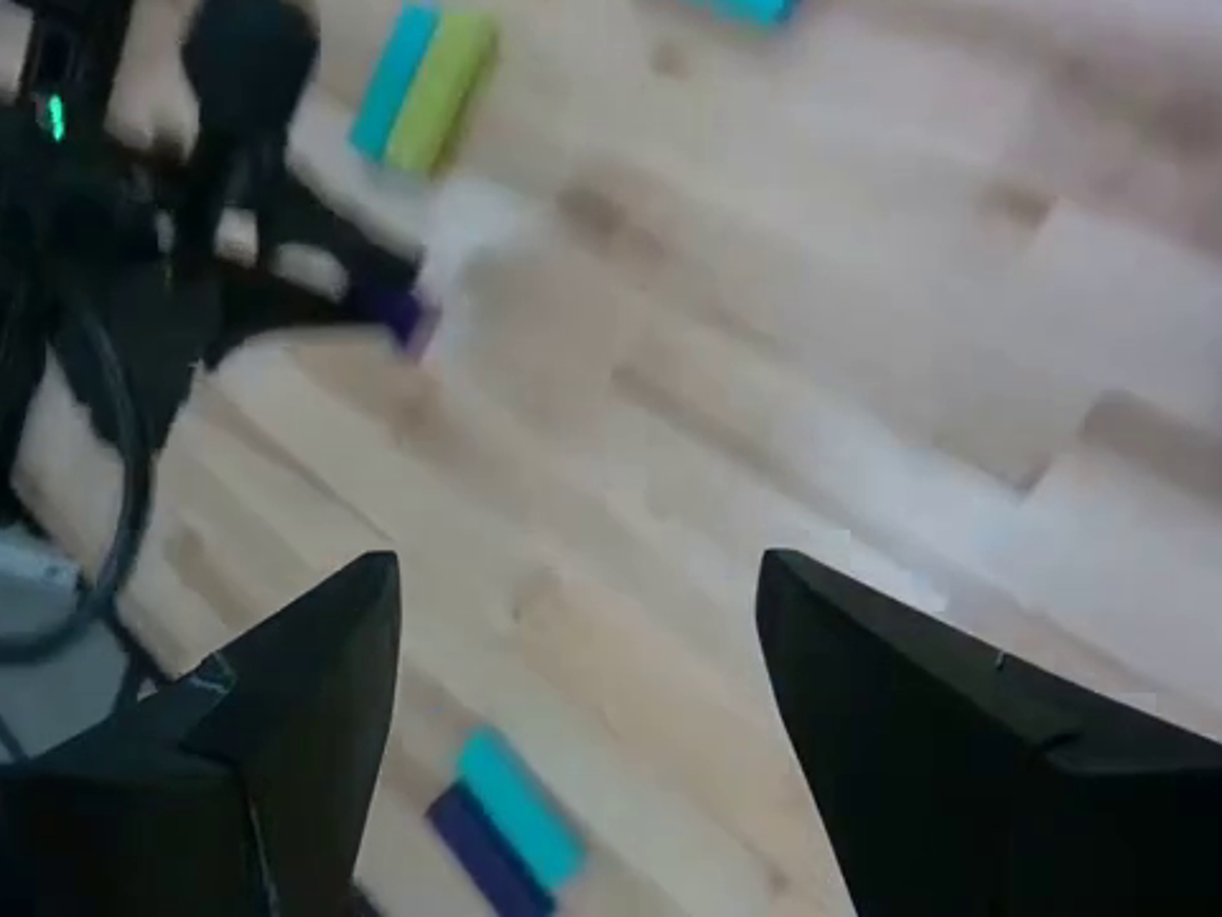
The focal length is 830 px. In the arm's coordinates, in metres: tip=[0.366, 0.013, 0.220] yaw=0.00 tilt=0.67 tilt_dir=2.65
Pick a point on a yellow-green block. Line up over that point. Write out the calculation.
Yellow-green block: pixel (459, 54)
Going straight down, the gripper lands at: (916, 475)
Offset right in the image ≈ -0.189 m
Offset up in the image ≈ 0.184 m
Image right, in the arm's axes = (cos(yaw), sin(yaw)) = (cos(0.00), sin(0.00)) = (1.000, 0.000)
Image up, in the arm's axes = (-sin(yaw), cos(yaw)) = (0.000, 1.000)
Move = offset right · image right + offset up · image up = -0.189 · (1.000, 0.000) + 0.184 · (0.000, 1.000) = (-0.189, 0.184) m
Goal = tip + move = (0.366, 0.013) + (-0.189, 0.184) = (0.177, 0.197) m
Length of the move = √((-0.189)² + 0.184²) = 0.264 m
Lined up before moving (within 0.02 m)? 0.264 ≥ 0.02, so no
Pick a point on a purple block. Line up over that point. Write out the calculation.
Purple block: pixel (469, 836)
Going straight down, the gripper lands at: (916, 475)
Offset right in the image ≈ -0.189 m
Offset up in the image ≈ -0.183 m
Image right, in the arm's axes = (cos(yaw), sin(yaw)) = (cos(0.00), sin(0.00)) = (1.000, 0.000)
Image up, in the arm's axes = (-sin(yaw), cos(yaw)) = (0.000, 1.000)
Move = offset right · image right + offset up · image up = -0.189 · (1.000, 0.000) + (-0.183) · (0.000, 1.000) = (-0.189, -0.183) m
Goal = tip + move = (0.366, 0.013) + (-0.189, -0.183) = (0.177, -0.170) m
Length of the move = √((-0.189)² + (-0.183)²) = 0.263 m
Lined up before moving (within 0.02 m)? 0.263 ≥ 0.02, so no
